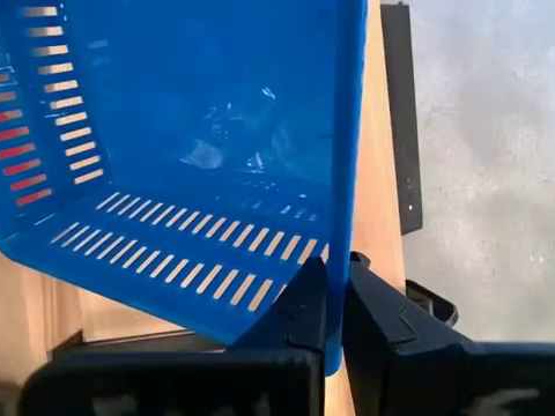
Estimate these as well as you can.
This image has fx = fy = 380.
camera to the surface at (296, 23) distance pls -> I'd estimate 144 mm.
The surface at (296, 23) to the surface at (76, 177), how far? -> It's about 147 mm.
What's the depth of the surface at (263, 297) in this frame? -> Depth: 149 mm.
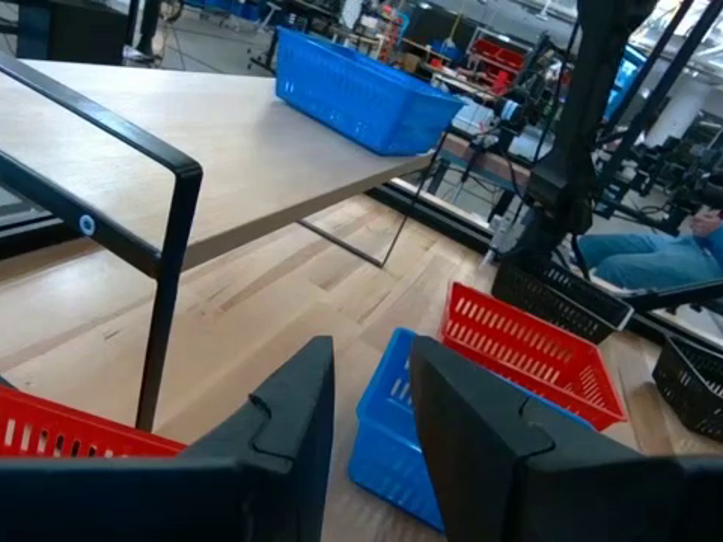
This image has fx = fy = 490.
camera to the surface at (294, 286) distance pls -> I'd estimate 467 mm.
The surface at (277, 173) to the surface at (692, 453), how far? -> It's about 488 mm.
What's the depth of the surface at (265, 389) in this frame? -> Depth: 77 mm.
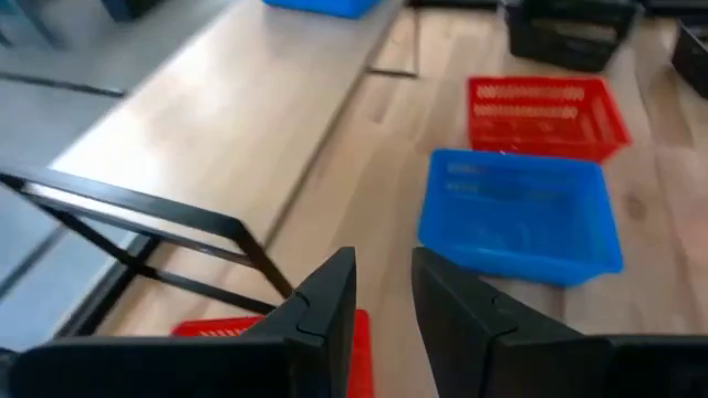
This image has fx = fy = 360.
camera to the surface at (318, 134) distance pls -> I'd estimate 259 mm.
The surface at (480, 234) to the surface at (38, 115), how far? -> It's about 2620 mm.
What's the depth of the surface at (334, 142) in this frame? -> Depth: 468 mm.
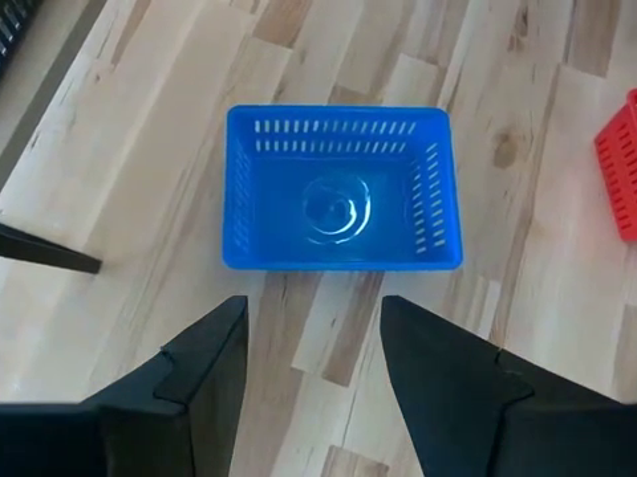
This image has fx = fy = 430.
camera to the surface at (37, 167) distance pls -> I'd estimate 327 mm.
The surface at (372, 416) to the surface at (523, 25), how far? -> It's about 370 mm.
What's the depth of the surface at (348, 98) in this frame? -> Depth: 373 mm.
